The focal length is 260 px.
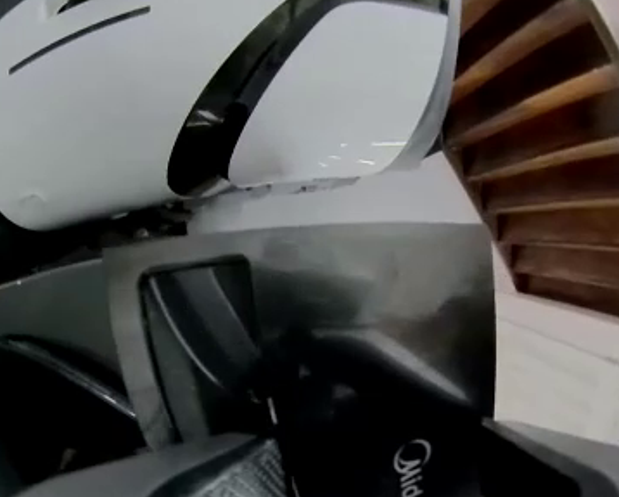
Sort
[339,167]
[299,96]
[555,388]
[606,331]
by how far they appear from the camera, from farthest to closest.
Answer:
[555,388] → [606,331] → [339,167] → [299,96]

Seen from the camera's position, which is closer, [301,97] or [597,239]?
[301,97]

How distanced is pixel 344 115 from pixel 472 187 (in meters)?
1.607

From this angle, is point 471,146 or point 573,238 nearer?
point 573,238

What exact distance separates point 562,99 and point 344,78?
3.702 ft

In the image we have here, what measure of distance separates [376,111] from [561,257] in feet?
5.438

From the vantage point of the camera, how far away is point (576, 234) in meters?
0.942

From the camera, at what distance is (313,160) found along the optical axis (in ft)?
1.479

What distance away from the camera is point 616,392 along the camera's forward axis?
672 mm

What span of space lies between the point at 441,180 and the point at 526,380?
6.212ft

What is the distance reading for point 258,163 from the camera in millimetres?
433

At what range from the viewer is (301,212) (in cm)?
159.6

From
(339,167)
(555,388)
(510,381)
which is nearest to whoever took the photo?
(339,167)

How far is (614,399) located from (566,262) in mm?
950

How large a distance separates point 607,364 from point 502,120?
1.501m

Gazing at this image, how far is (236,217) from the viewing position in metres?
1.585

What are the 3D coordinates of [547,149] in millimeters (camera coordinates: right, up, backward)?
(1059, 533, -889)

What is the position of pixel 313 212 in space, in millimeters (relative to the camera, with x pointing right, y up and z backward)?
(23, 217, -1598)

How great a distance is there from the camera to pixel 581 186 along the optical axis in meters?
0.811

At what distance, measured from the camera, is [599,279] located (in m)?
0.872

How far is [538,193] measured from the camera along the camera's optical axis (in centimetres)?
108.6

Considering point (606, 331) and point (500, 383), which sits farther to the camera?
point (500, 383)

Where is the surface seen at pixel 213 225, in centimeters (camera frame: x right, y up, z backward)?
(-56.4, 13.8, -159.0)
